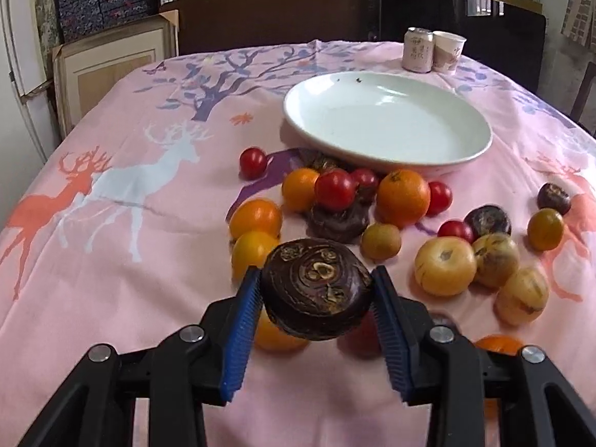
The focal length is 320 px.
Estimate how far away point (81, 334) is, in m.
0.157
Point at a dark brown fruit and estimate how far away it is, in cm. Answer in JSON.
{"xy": [552, 196], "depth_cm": 26.2}
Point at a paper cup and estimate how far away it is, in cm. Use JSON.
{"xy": [449, 45], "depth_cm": 56.1}
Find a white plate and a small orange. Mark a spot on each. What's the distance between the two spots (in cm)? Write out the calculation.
White plate: at (384, 122), depth ≈ 39.2 cm
Small orange: at (298, 184), depth ≈ 25.3 cm
Gap in the image plane ≈ 13.4 cm
Depth gap = 39.2 − 25.3 = 13.9 cm
Straight-line distance = √(gap in the image plane² + depth gap²) = √(13.4² + 13.9²) = 19.3 cm
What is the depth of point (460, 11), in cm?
114.8
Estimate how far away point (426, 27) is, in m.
1.187
